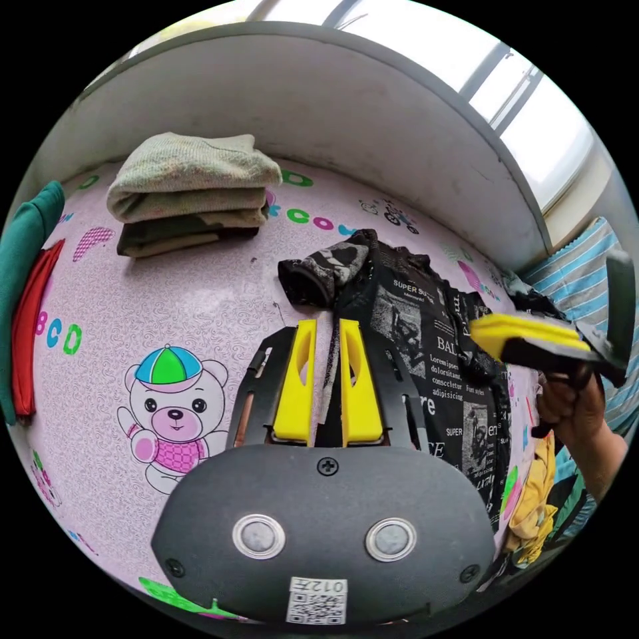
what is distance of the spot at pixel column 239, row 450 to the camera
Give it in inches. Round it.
2 inches.
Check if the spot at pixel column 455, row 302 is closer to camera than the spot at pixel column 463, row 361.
Nope.
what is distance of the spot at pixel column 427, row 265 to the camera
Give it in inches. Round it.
16 inches.
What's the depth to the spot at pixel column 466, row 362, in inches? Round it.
12 inches.
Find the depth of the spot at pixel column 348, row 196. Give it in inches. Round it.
18 inches.
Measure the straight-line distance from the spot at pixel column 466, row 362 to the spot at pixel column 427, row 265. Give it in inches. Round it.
10 inches.
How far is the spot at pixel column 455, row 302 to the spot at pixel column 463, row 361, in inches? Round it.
6 inches.
